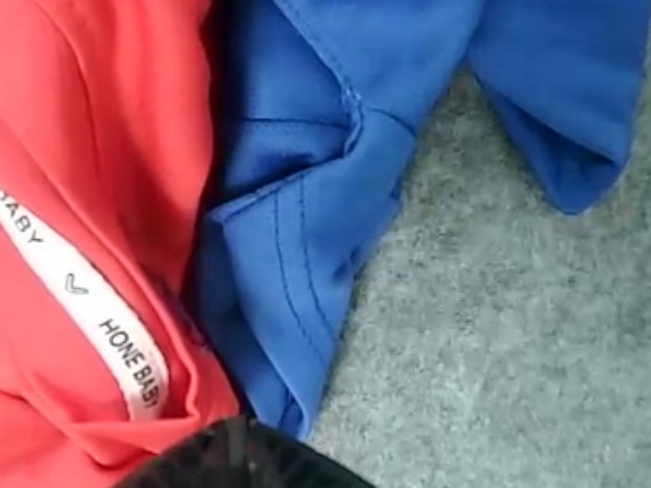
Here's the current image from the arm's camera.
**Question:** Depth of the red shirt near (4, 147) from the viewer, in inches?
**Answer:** 5.1

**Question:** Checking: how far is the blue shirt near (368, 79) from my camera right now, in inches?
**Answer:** 6.2

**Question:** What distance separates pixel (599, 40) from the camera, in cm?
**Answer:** 18.5

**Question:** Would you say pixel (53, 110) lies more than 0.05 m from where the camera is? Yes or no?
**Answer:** yes

